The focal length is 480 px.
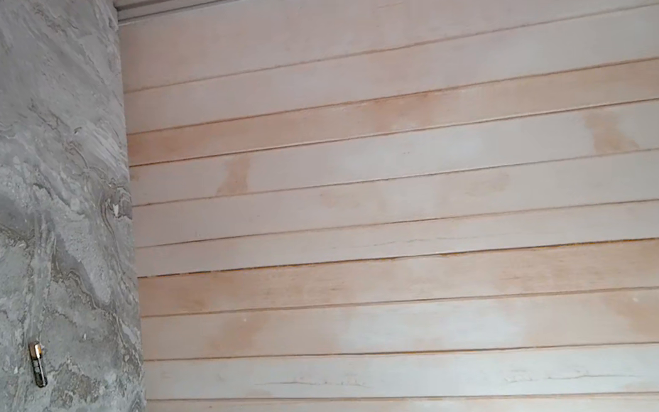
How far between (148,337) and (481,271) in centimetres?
55.0

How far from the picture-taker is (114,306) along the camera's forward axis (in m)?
0.622

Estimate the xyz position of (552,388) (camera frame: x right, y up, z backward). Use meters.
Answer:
(0.308, -0.251, -0.846)

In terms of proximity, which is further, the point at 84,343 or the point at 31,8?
the point at 84,343

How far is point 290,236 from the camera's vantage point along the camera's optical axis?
32.24 inches

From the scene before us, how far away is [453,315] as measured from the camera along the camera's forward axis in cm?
83.7

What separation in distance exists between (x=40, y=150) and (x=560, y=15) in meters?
0.770

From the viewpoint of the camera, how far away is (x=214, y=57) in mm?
800

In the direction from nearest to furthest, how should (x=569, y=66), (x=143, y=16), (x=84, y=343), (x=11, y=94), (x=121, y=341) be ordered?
1. (x=11, y=94)
2. (x=84, y=343)
3. (x=121, y=341)
4. (x=143, y=16)
5. (x=569, y=66)

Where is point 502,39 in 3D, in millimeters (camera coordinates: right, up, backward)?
(247, 240, -832)

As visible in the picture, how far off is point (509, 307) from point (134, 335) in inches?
22.58

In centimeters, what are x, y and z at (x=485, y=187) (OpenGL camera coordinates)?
(22.2, 2.8, -83.8)

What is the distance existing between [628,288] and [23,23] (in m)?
0.888

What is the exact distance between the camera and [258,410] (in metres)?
0.819

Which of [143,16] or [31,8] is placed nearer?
[31,8]

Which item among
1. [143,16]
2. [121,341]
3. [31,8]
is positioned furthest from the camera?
[143,16]

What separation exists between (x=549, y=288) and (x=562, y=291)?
0.017m

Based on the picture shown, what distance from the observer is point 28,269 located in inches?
16.37

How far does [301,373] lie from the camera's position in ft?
2.701

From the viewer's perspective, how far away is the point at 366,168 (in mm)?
825

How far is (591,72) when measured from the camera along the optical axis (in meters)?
0.841

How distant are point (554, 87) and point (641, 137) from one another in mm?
131

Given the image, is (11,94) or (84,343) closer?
(11,94)
